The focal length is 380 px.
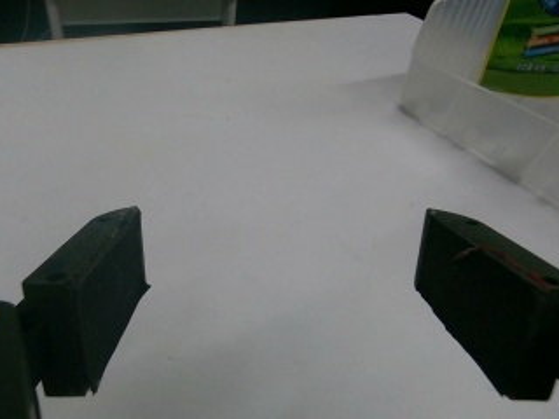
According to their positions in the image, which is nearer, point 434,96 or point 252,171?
point 252,171

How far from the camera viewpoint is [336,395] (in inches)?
6.41

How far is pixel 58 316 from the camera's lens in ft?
0.207

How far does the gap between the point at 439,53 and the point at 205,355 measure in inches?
12.62

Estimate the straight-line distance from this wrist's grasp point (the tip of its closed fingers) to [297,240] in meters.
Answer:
0.111

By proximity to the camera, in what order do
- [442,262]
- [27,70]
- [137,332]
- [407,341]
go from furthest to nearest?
1. [27,70]
2. [407,341]
3. [137,332]
4. [442,262]

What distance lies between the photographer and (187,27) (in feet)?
5.385

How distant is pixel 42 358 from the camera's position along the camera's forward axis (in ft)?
0.205

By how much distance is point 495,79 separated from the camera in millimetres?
314

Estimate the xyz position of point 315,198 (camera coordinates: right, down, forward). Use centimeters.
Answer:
(2.3, -0.7, 25.4)

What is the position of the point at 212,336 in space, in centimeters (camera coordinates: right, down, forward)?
(-3.1, 5.8, 17.0)

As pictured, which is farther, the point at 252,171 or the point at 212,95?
the point at 212,95

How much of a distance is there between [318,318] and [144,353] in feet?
0.274

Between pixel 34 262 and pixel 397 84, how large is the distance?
37.7 centimetres

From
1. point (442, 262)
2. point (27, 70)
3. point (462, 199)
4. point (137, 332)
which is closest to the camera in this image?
point (442, 262)

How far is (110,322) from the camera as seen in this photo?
76 mm

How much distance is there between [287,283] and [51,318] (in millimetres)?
145

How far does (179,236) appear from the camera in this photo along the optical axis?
0.208 metres

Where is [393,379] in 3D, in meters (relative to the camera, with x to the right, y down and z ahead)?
(0.050, 0.076, 0.173)

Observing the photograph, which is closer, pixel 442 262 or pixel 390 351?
pixel 442 262

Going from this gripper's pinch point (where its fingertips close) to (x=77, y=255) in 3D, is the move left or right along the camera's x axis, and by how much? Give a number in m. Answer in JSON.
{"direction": "left", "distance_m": 0.038}

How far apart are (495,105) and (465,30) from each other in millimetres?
81

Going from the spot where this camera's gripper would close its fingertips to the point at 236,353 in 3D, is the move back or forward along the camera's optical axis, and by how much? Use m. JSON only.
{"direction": "forward", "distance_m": 0.053}

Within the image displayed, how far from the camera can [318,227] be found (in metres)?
0.235

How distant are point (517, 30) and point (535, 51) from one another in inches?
0.82

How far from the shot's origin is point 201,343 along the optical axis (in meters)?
0.167

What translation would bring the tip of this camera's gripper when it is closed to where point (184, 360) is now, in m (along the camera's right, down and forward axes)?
(-0.040, 0.058, 0.046)
